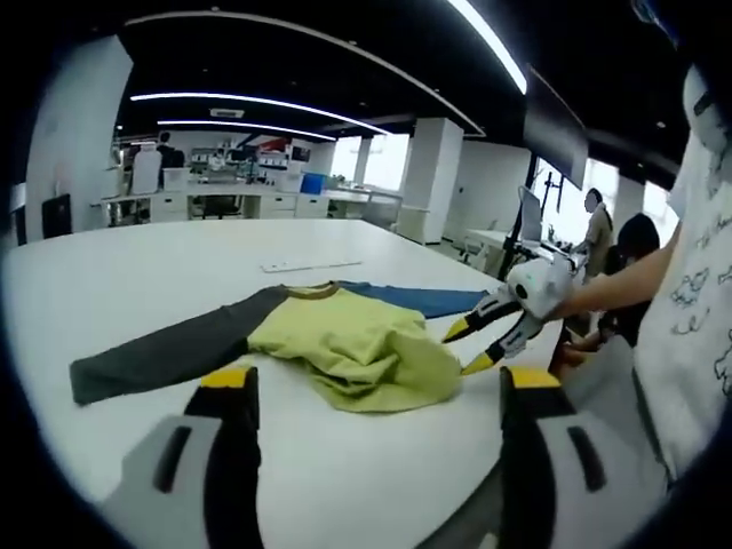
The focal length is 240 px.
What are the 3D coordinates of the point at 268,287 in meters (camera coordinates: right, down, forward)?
(-0.220, 0.042, 0.458)

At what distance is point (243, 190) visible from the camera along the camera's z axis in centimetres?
223.9

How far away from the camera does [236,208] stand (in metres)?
2.872

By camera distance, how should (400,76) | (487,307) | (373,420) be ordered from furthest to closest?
(400,76) → (487,307) → (373,420)

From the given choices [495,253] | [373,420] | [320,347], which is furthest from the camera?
[495,253]

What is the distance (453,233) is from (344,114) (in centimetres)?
387.9

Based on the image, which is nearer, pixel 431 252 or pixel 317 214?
pixel 431 252

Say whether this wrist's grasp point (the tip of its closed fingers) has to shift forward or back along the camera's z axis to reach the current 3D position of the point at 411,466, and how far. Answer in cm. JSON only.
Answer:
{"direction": "forward", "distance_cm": 5.8}

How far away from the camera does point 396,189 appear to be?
5.523 m

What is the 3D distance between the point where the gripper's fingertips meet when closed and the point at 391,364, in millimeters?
192

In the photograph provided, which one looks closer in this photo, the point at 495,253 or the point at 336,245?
the point at 336,245

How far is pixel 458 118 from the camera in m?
3.999

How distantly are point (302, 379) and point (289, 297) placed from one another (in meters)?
0.208

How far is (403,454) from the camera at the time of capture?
19.6cm

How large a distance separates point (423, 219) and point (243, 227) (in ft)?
12.388

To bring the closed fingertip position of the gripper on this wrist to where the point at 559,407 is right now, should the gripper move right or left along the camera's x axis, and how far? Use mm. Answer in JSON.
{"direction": "right", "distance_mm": 71}

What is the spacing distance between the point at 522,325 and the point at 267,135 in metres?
7.213

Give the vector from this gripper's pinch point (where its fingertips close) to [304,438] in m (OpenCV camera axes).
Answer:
(-0.071, 0.127, 0.071)

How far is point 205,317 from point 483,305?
0.453 m

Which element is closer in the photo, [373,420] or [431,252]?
[373,420]

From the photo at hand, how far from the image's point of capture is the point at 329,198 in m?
2.703

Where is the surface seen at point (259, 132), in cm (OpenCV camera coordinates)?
(-328.7, -380.3, 542.0)

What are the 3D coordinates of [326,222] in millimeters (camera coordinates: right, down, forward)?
(-253, -230, 1206)

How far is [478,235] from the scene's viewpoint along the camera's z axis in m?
2.387

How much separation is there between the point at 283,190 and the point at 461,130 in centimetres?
404.0

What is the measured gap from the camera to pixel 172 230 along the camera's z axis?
67.8 centimetres

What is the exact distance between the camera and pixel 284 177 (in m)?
2.402
